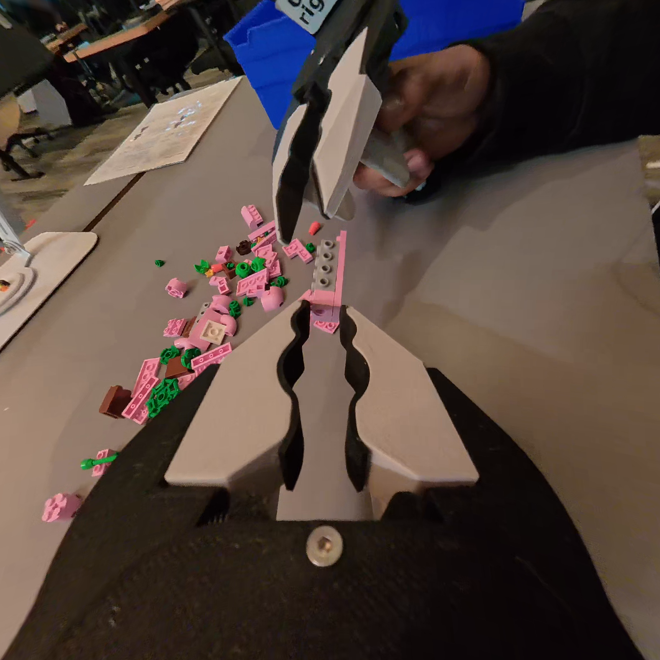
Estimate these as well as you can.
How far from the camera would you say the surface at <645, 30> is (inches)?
approximately 7.7 in
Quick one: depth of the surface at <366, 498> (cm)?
approximately 15.3 cm
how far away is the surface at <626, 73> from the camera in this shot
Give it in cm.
approximately 20.4 cm
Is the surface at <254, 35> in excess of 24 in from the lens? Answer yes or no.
no
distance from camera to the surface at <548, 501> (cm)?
approximately 6.0 cm
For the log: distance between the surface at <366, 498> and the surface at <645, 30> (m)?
approximately 0.326 m
